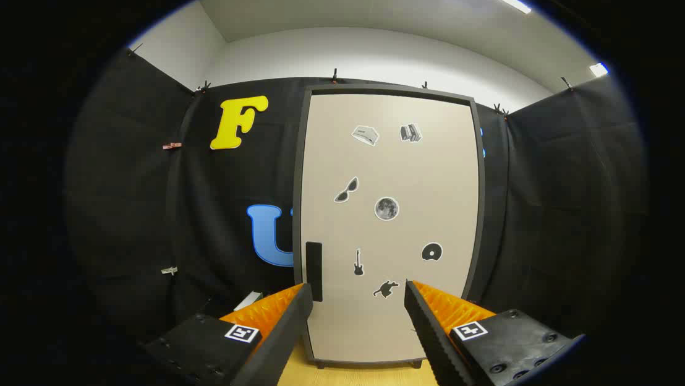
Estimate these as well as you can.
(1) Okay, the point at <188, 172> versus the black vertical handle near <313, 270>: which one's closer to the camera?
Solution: the black vertical handle near <313, 270>
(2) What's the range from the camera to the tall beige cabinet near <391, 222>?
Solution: 35.0 cm
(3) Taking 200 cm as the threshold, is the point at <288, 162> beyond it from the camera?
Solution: no
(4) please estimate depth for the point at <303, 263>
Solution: 36.6 cm
